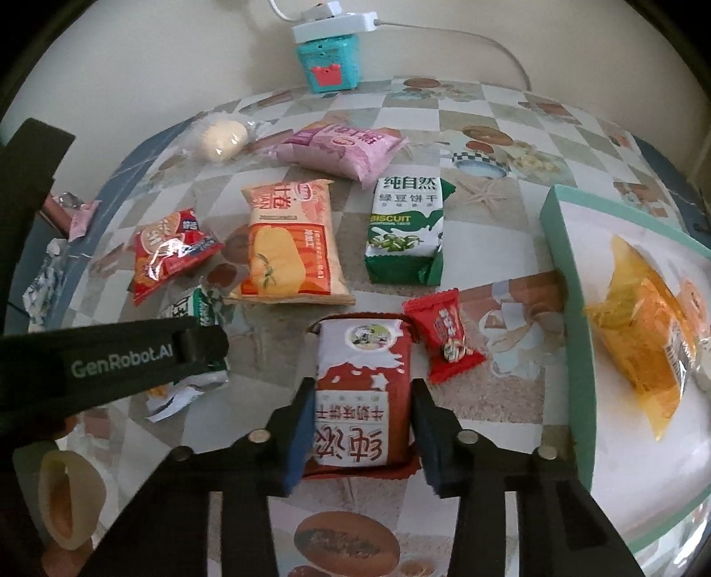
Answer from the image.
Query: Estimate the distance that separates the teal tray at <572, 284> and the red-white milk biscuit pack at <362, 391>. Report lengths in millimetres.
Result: 124 mm
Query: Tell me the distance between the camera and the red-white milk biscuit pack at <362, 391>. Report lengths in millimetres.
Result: 106 mm
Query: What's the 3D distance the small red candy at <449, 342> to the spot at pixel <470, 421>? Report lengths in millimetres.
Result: 41 mm
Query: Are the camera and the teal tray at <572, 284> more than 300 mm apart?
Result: No
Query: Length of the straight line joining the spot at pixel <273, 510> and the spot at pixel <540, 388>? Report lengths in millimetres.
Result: 154 mm
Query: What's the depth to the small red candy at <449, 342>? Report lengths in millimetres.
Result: 121 mm
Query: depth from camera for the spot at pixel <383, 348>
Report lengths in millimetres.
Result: 113 mm
